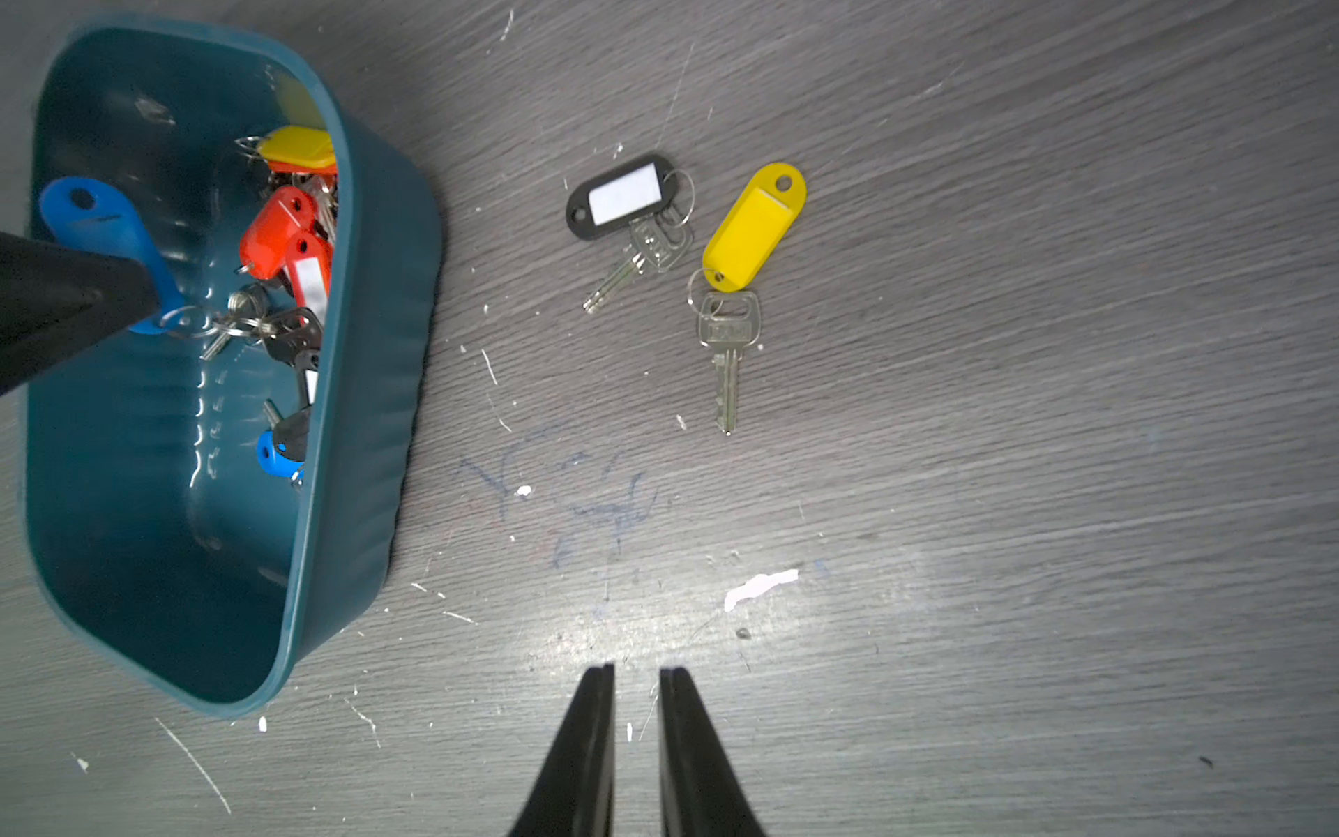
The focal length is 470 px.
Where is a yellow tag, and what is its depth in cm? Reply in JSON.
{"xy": [769, 204], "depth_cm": 17.8}
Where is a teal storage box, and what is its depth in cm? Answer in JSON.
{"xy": [206, 568], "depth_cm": 25.6}
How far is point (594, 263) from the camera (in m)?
0.204
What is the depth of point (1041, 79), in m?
0.155
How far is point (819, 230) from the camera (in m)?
0.178
